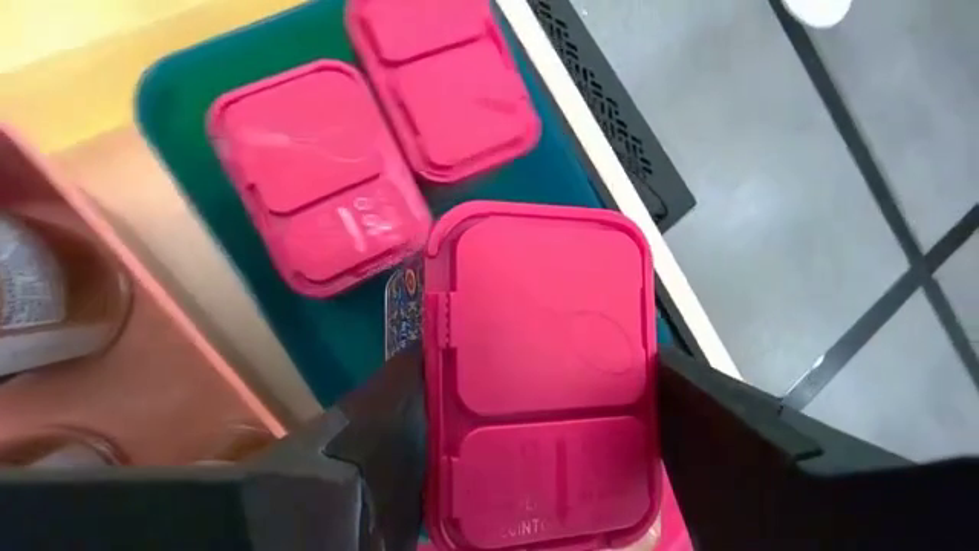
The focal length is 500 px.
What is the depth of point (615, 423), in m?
0.091
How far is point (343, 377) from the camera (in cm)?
16.6
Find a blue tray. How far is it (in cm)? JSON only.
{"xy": [199, 77], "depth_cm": 16.1}
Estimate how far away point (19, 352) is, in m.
0.133
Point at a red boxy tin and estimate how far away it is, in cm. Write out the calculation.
Location: (545, 306)
Edge pixels: (425, 378), (654, 374)
Apparent span = √((654 - 425)² + (378 - 374)²) = 229 px
Actual span ≈ 4.3 cm
Depth = focal length · actual span / apparent span = 500 · 4.3 / 229 = 9.4 cm
